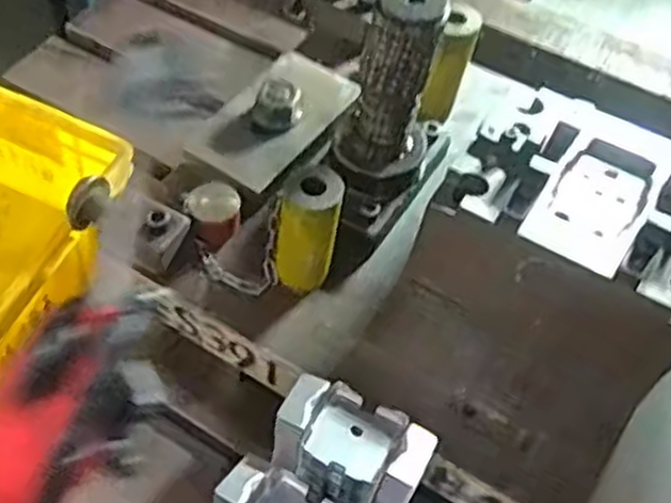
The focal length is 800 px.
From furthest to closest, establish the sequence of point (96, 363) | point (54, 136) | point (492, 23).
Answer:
point (492, 23) > point (54, 136) > point (96, 363)

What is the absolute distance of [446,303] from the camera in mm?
598

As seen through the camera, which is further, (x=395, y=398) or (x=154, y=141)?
(x=154, y=141)

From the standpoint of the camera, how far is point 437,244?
60.6cm

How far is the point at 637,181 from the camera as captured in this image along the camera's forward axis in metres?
0.575

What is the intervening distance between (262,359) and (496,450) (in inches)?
6.69

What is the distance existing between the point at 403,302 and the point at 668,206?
0.180 meters

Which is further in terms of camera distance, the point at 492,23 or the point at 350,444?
the point at 492,23

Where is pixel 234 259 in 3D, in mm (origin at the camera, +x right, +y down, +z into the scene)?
(-80, 7, 623)

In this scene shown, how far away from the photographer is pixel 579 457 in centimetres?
55.0

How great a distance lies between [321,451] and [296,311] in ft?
0.446

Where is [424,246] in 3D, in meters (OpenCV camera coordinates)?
(0.063, -0.003, 0.606)

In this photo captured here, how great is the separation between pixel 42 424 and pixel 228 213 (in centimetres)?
29.2

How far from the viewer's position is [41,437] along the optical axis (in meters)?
0.339

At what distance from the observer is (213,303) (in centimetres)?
58.2

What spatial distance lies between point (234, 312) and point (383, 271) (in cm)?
11.7

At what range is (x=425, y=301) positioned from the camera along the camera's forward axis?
0.600 meters

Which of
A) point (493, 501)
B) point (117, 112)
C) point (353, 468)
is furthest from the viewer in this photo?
point (117, 112)

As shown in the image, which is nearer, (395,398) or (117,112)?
(395,398)

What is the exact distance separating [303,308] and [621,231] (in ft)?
0.707

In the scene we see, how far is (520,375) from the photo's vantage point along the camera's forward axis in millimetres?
578

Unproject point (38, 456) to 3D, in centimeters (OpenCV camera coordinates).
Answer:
(-13.3, 9.2, 33.9)

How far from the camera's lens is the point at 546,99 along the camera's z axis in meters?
0.609
